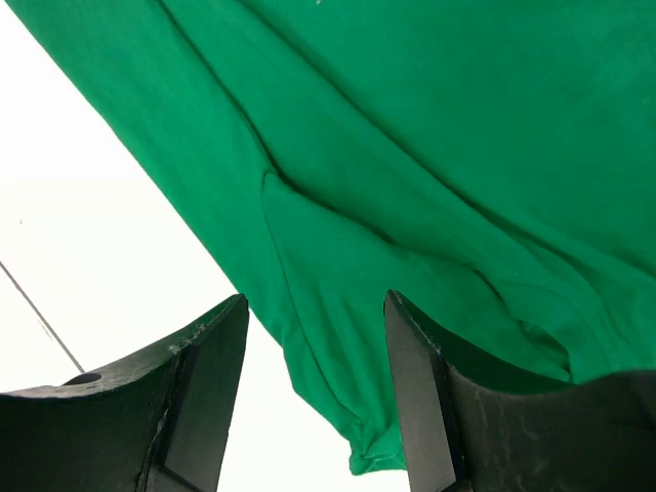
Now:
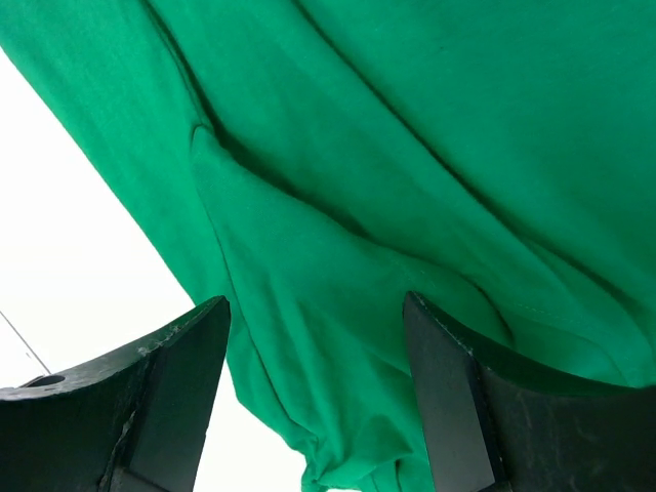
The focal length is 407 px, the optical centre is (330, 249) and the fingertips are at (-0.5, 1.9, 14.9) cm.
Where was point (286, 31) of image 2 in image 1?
[331, 105]
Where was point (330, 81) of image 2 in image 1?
[362, 136]
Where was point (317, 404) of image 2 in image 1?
[360, 388]
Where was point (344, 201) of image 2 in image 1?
[375, 218]
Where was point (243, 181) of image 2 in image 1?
[302, 209]
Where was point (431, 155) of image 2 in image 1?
[436, 178]
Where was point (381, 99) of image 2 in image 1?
[397, 145]
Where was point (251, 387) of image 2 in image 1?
[306, 378]
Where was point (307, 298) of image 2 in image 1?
[349, 295]
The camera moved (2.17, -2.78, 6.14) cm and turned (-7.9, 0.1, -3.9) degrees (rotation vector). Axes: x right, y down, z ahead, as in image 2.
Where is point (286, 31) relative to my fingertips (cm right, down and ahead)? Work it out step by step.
Match in image 1: (331, 105)
Lens distortion: small
Corrected for the turn = (331, 105) rotated by (7.9, -0.1, 3.9) degrees = (343, 39)
Parallax in x = 343 − 286 = 57 px
Pixels from centre = 343 − 330 = 13 px
Depth = (focal length × move right − pixels from centre × move ahead) ÷ parallax = (407 × 2.17 − 13 × 6.14) ÷ 57 = (883.19 − 79.82) ÷ 57 = 803.37 ÷ 57 = 14.1 cm
Right of the camera = (x − centre x) × depth ÷ focal length = (286 − 330) × 14.1 ÷ 407 = -1.5 cm
Down from the camera = (y − centre y) × depth ÷ focal length = (31 − 249) × 14.1 ÷ 407 = -7.6 cm
From the fingertips = (right, down, depth) − fingertips = (-1.5, -7.6, 14.1) − (-0.5, 1.9, 14.9) = (-1.0, -9.5, -0.8) cm
Between the fingers? no
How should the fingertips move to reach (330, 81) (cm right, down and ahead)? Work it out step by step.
Match in image 1: (362, 136)
Lens distortion: small
Corrected for the turn = (362, 136) rotated by (7.9, -0.1, 3.9) degrees = (373, 75)
Parallax in x = 373 − 330 = 43 px
Pixels from centre = 373 − 330 = 43 px
Depth = (focal length × move right − pixels from centre × move ahead) ÷ parallax = (407 × 2.17 − 43 × 6.14) ÷ 43 = (883.19 − 264.02) ÷ 43 = 619.17 ÷ 43 = 14.4 cm
Right of the camera = (x − centre x) × depth ÷ focal length = (330 − 330) × 14.4 ÷ 407 = 0.0 cm
Down from the camera = (y − centre y) × depth ÷ focal length = (81 − 249) × 14.4 ÷ 407 = -5.9 cm
From the fingertips = (right, down, depth) − fingertips = (0.0, -5.9, 14.4) − (-0.5, 1.9, 14.9) = (0.5, -7.8, -0.5) cm
Between the fingers? no
